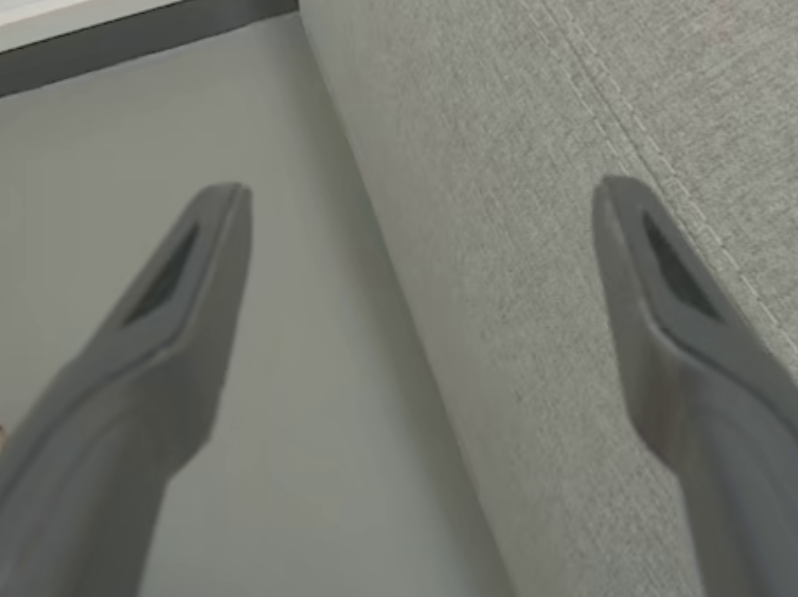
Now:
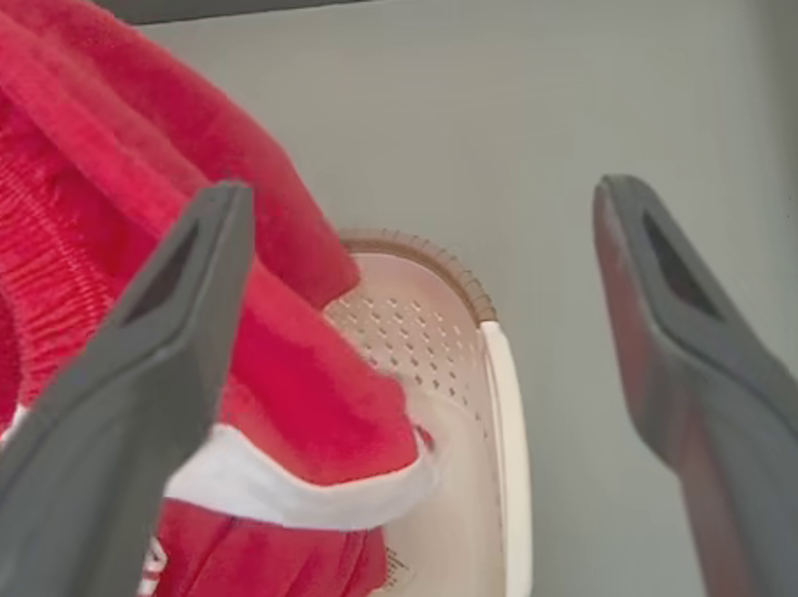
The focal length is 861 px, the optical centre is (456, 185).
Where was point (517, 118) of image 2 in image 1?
[52, 223]
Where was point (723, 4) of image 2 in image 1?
[248, 66]
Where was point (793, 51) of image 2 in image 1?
[318, 99]
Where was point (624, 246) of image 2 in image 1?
on the gripper
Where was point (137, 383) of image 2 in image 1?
on the gripper
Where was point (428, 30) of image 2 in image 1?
out of view
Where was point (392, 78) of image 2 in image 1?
out of view
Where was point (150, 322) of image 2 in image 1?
on the gripper
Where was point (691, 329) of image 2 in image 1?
on the gripper
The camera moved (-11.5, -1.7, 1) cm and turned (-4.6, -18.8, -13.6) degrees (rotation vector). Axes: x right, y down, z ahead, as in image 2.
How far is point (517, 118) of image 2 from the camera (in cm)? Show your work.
Same point in image 1: (52, 223)
Lens distortion: small
Without the rotation = (52, 223) rotated by (4.6, 18.8, 13.6) degrees = (367, 97)
Shift in x = 367 − 517 = -150 px
Pixels from centre = 367 − 456 = -89 px
Depth = (focal length × move right − pixels from centre × move ahead) ÷ shift = (861 × (-11.5) − (-89) × 1) ÷ (-150) = (-9901.5 − (-89)) ÷ (-150) = -9812.5 ÷ (-150) = 65.4 cm
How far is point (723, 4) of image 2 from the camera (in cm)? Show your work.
Same point in image 1: (248, 66)
Lens distortion: small
Without the rotation = (248, 66) rotated by (4.6, 18.8, 13.6) degrees = (573, -15)
Shift in x = 573 − 723 = -150 px
Pixels from centre = 573 − 456 = 117 px
Depth = (focal length × move right − pixels from centre × move ahead) ÷ shift = (861 × (-11.5) − 117 × 1) ÷ (-150) = (-9901.5 − 117) ÷ (-150) = -10018.5 ÷ (-150) = 66.8 cm
